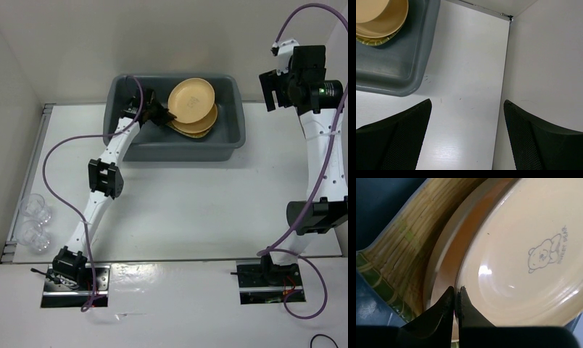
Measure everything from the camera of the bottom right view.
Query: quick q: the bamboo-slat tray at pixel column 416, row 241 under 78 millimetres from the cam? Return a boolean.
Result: false
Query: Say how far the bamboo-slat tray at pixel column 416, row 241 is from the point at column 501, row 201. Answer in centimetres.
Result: 6.1 centimetres
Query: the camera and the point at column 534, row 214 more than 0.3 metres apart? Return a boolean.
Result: false
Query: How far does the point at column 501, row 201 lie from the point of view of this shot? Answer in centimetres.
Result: 11.7 centimetres
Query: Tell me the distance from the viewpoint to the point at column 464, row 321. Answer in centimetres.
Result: 8.2 centimetres
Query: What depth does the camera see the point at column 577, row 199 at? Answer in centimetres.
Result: 16.5 centimetres
